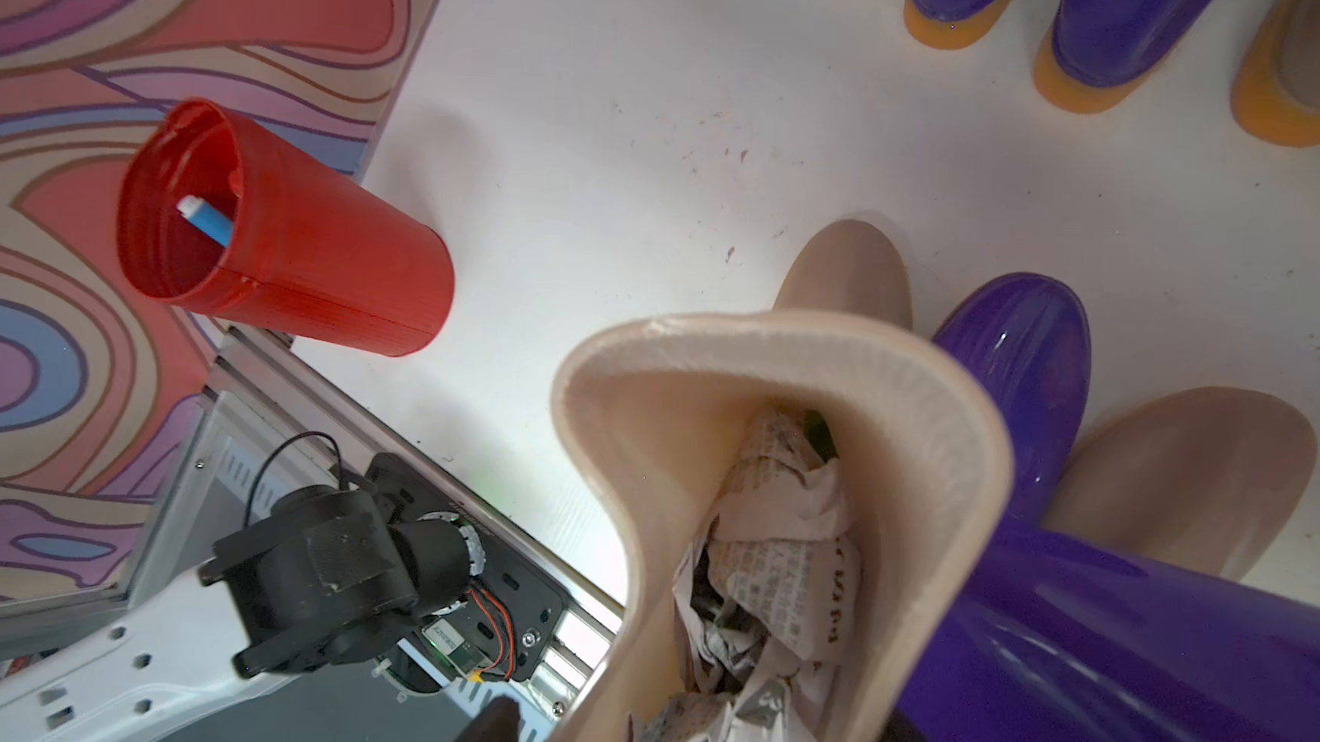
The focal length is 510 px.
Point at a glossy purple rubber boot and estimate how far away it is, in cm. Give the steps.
Location: (1017, 334)
Opposite edges: (990, 282), (1065, 459)
Span in pixels = sqrt((1065 - 990)^2 + (459 - 282)^2) = 192 px
Real span: about 9.5 cm
Depth = focal length * real span / span in pixels = 510 * 9.5 / 192 = 25.2 cm
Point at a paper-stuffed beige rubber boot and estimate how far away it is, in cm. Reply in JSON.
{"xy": [1184, 484], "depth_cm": 23.6}
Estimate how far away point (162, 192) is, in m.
0.31
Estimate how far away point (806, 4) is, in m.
0.34
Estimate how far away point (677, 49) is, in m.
0.37
